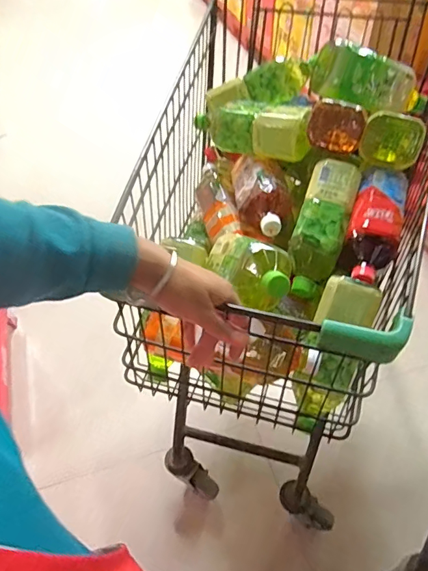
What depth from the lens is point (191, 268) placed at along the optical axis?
42.6 centimetres

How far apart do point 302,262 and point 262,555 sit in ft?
2.32

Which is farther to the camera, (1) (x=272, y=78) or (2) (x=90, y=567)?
(1) (x=272, y=78)

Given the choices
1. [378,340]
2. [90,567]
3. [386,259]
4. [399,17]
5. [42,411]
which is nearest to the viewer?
[90,567]

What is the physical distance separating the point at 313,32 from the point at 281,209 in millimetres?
372

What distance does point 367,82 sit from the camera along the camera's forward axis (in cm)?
74.3

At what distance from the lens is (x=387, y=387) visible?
127.6 centimetres

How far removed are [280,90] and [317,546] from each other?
0.95 metres

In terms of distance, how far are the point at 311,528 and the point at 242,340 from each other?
2.422ft

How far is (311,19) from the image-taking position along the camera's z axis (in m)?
0.81

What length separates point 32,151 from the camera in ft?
7.49

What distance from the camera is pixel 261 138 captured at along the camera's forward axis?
73.5cm

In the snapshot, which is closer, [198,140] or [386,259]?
[386,259]

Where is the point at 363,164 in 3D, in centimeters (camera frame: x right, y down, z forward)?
(25.6, -20.7, 74.9)

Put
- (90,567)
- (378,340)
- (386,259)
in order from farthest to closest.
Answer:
1. (386,259)
2. (378,340)
3. (90,567)

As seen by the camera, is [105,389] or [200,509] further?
[105,389]

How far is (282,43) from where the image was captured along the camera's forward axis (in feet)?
2.80

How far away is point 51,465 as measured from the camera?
110.4cm

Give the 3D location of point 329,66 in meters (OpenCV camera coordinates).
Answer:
(0.195, -0.369, 0.735)

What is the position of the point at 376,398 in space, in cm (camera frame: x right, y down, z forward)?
(47.0, 32.7, 125.7)

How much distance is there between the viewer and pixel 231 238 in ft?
2.19

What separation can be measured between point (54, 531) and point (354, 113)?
0.65 m

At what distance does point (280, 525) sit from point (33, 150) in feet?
6.94
